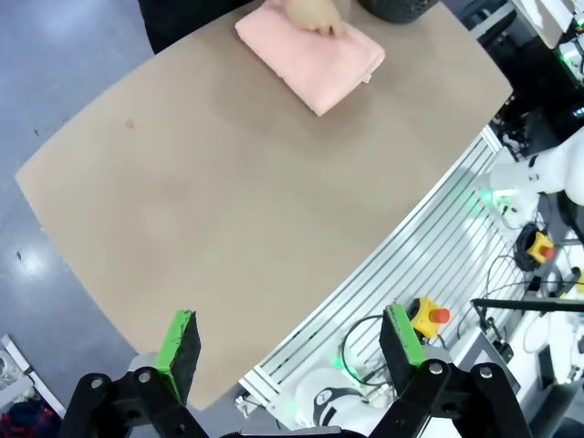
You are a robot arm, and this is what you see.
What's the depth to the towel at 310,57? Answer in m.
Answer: 0.593 metres
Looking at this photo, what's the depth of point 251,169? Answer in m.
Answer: 0.608 metres
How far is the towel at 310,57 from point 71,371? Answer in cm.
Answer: 159.8 centimetres
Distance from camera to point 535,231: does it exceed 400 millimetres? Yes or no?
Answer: yes
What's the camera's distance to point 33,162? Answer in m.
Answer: 0.511 metres
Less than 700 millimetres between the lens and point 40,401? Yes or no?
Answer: no
